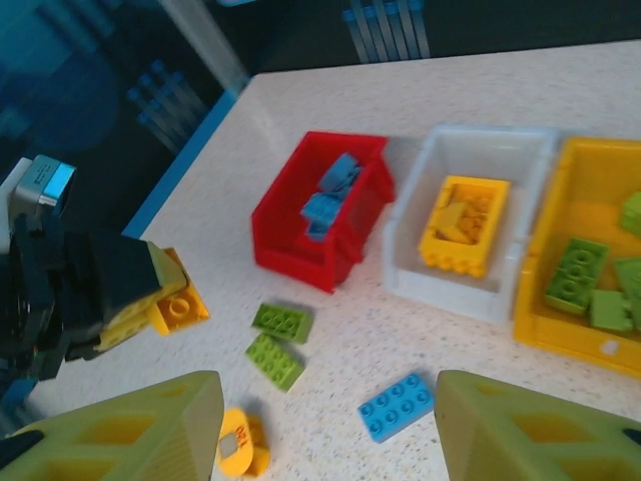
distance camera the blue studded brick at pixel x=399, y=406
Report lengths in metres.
0.340 metres
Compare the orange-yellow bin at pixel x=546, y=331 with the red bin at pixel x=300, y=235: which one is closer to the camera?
The orange-yellow bin
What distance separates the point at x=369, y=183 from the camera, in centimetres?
43.7 centimetres
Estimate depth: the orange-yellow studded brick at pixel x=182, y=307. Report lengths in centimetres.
27.1 centimetres
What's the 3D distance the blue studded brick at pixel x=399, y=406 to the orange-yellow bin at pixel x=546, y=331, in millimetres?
136 millimetres
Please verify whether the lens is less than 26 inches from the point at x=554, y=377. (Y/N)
Y
